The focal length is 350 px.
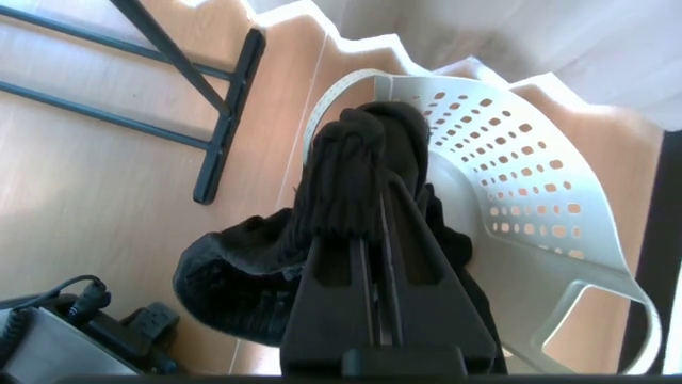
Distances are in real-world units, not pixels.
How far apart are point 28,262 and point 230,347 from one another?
48.2cm

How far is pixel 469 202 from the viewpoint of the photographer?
75.6 centimetres

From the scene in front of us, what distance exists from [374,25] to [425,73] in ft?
0.541

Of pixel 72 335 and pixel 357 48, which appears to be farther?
pixel 357 48

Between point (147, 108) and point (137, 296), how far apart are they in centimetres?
42.1

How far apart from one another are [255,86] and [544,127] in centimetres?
59.6

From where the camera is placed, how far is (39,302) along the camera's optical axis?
0.505 metres

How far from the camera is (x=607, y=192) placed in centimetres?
81.5

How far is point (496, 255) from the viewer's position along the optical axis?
0.669 meters

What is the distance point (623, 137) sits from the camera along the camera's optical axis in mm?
830

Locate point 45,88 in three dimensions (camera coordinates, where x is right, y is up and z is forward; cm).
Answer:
(-67.5, 24.0, 78.4)

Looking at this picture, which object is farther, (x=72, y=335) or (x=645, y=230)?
(x=645, y=230)

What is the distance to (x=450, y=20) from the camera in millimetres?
633

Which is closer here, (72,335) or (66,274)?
(72,335)

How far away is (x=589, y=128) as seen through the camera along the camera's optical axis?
83.0 cm

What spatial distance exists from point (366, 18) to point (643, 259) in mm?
827

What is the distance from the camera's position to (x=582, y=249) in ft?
1.623

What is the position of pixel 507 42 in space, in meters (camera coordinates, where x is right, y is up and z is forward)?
(0.336, 0.302, 0.693)

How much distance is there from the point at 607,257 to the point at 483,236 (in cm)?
27.8

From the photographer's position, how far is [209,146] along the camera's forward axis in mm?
758

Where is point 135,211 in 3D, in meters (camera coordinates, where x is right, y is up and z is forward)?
(-0.456, -0.042, 0.769)
